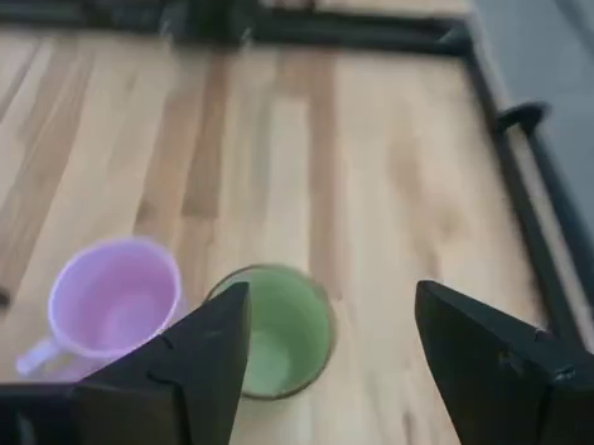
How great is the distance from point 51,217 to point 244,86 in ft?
0.909

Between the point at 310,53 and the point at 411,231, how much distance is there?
1.000 feet

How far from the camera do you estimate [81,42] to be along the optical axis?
1.802 feet

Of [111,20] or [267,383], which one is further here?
[111,20]

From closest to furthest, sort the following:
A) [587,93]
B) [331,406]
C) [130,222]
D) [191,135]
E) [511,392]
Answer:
[511,392], [331,406], [130,222], [191,135], [587,93]

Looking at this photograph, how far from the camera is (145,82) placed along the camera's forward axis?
519 millimetres

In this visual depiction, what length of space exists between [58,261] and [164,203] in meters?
0.112

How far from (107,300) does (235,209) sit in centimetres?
15.1

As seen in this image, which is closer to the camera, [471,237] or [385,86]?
[471,237]

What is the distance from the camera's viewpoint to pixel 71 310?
286 millimetres

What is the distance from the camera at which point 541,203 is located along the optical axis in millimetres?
450

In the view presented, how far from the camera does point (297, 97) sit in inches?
20.76

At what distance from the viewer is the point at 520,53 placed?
2.101 metres

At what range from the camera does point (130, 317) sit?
35.1 centimetres

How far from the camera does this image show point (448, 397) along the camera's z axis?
0.088m

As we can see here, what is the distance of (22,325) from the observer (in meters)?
0.346

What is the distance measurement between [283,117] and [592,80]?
2.196 meters

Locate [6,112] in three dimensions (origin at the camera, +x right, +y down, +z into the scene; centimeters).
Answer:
(-34.0, -12.9, 47.3)

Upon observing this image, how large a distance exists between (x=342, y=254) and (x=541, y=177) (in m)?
0.270

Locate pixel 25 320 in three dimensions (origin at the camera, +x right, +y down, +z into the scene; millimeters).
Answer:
(-235, 85, 349)

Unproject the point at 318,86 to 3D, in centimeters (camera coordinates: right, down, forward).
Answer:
(2.8, -18.0, 54.3)

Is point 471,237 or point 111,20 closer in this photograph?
point 471,237

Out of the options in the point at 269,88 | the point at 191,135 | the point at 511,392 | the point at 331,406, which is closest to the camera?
the point at 511,392
